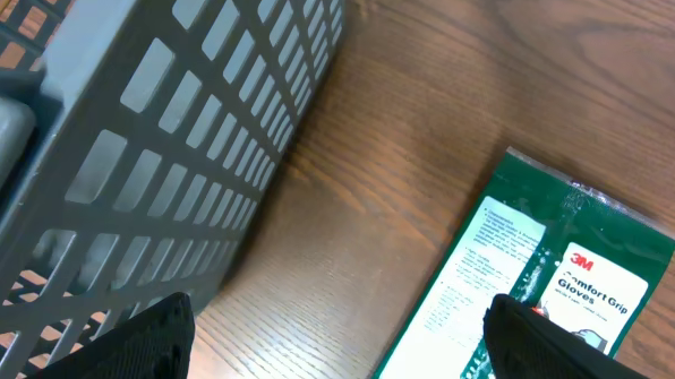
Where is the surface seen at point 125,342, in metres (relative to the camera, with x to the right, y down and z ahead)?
(-0.041, 0.030, 0.070)

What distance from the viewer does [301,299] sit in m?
0.34

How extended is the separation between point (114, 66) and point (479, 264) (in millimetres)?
272

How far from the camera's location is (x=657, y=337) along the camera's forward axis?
0.30m

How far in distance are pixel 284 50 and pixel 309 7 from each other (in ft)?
0.12

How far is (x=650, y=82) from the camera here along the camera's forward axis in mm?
338

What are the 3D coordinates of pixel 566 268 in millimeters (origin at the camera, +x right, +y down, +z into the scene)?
(173, 60, 277)

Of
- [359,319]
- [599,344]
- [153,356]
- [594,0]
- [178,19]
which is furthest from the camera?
[594,0]

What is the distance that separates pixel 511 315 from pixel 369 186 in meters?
0.27

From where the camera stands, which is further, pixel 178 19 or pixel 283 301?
pixel 283 301

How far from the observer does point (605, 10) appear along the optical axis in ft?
1.17

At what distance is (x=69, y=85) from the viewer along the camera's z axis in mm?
108

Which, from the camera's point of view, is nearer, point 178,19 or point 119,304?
point 178,19

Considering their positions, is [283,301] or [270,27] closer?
[270,27]

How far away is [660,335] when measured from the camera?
29.7 cm

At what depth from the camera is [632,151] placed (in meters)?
0.33

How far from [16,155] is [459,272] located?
10.95 inches

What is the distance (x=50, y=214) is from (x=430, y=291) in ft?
0.84

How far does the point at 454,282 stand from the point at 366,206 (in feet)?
0.34

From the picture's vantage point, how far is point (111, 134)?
13.5 centimetres

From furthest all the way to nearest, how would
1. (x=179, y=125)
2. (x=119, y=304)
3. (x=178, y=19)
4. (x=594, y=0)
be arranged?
(x=594, y=0) → (x=119, y=304) → (x=179, y=125) → (x=178, y=19)

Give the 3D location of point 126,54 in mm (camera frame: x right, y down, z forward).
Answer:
(-68, -43, 116)

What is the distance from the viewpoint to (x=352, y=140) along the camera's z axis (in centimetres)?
36.2
